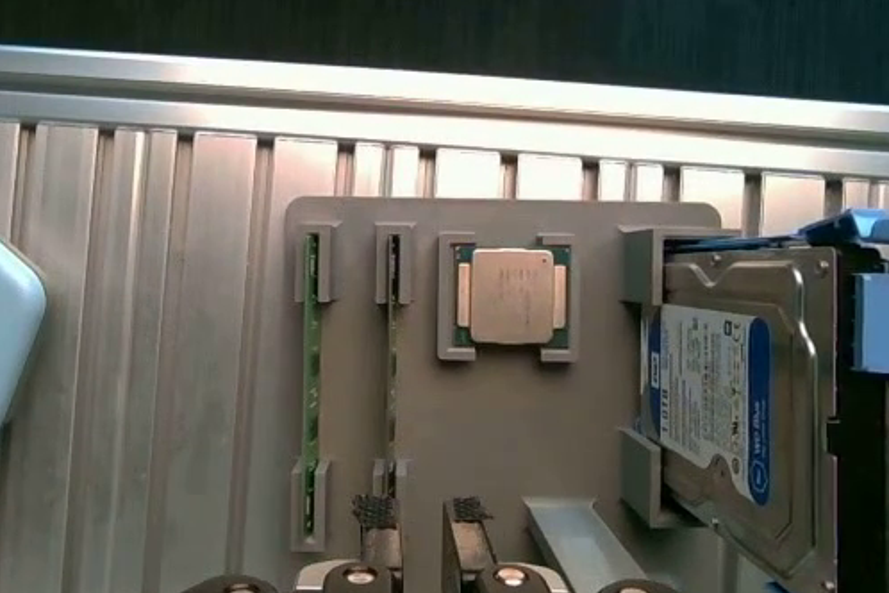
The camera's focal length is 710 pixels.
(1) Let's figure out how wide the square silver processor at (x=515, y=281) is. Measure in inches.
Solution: 1.5 in.
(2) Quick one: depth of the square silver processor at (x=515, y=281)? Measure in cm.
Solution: 32.0 cm.
